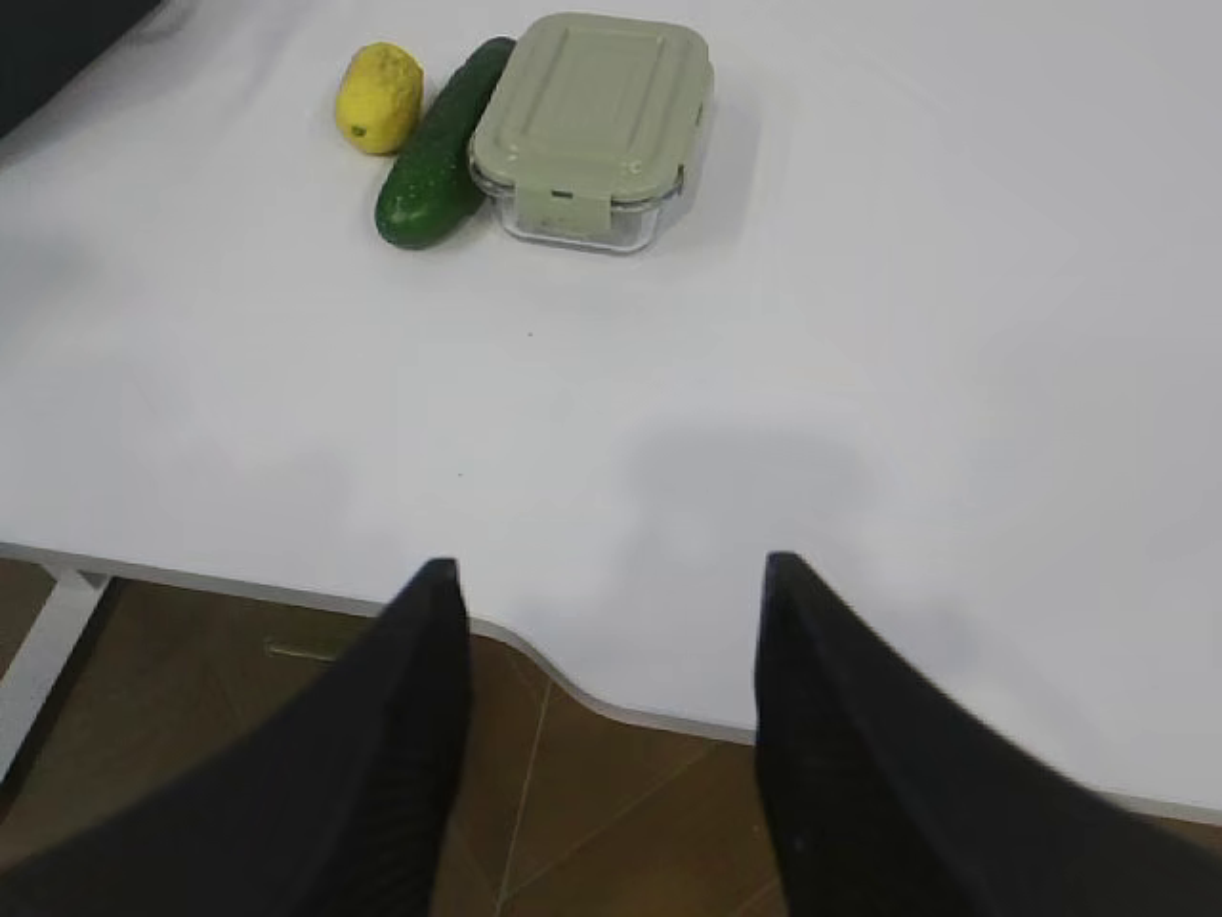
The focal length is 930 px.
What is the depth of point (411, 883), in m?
0.09
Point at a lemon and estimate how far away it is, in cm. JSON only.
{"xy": [377, 96], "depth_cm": 49.8}
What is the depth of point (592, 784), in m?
1.01
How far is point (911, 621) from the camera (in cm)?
36.6
